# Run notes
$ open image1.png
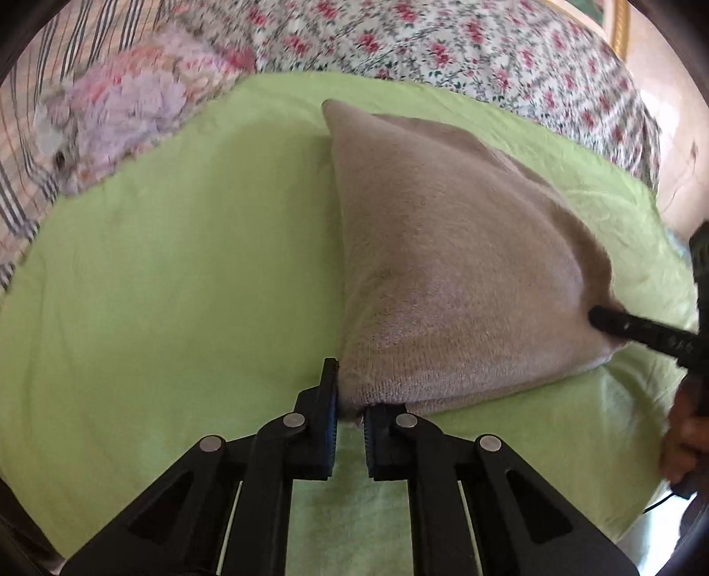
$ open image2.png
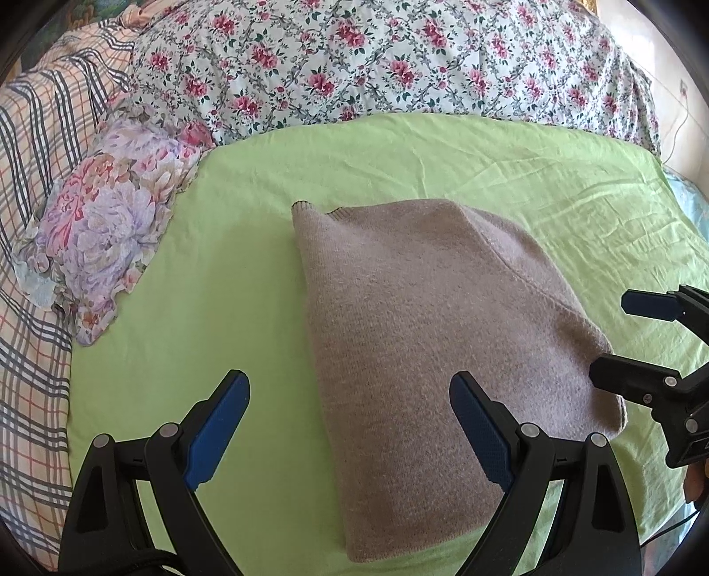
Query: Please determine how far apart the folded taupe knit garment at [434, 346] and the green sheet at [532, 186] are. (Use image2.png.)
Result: around 36.5 centimeters
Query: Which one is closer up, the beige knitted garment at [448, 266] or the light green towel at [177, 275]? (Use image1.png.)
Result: the beige knitted garment
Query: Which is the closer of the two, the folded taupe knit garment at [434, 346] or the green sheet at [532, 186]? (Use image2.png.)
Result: the folded taupe knit garment
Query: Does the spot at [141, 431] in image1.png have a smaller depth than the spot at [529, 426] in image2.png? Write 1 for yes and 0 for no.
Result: 0
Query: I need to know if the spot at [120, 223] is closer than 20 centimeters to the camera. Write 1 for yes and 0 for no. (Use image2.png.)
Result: 0
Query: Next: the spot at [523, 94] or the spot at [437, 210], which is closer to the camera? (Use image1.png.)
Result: the spot at [437, 210]
